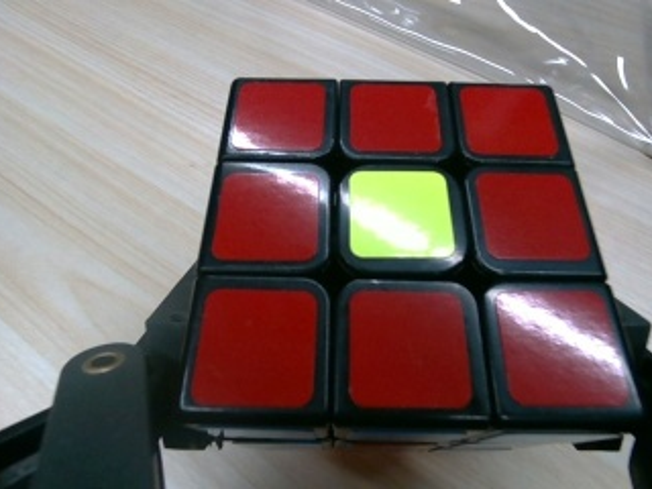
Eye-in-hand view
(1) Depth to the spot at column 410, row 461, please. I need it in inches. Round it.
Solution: 5
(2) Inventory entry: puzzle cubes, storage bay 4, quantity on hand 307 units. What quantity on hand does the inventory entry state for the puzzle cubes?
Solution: 307 units
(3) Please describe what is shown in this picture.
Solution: A puzzle cube whose visible face has eight red squares around a yellow-green center is positioned between dark gripper fingers above a light wood-grain surface, with clear plastic in the background.
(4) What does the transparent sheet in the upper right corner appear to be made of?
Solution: Clear plastic
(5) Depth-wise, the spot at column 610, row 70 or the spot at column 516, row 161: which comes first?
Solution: spot at column 516, row 161
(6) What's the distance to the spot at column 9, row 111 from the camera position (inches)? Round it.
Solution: 7
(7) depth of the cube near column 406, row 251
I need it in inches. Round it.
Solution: 2
